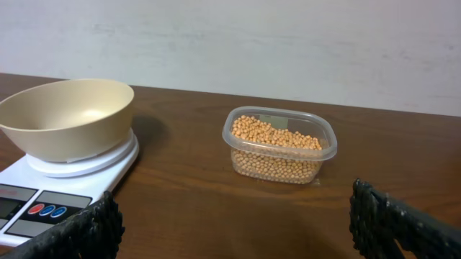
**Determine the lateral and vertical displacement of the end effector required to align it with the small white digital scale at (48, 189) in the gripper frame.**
Move 22.3 cm to the left and 11.7 cm down.

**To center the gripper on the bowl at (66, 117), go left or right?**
Hmm, left.

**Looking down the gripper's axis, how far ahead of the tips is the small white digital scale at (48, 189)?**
Around 15.6 cm forward.

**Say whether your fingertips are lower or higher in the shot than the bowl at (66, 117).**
In the shot, the fingertips appear lower than the bowl at (66, 117).

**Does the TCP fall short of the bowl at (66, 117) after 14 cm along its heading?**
yes

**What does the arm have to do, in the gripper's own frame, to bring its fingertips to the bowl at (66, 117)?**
The hand-frame displacement from the fingertips to the bowl at (66, 117) is 26.7 cm to the left, 7.0 cm down and 27.9 cm forward.

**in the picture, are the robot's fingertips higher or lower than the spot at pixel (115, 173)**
The robot's fingertips are lower in the picture.

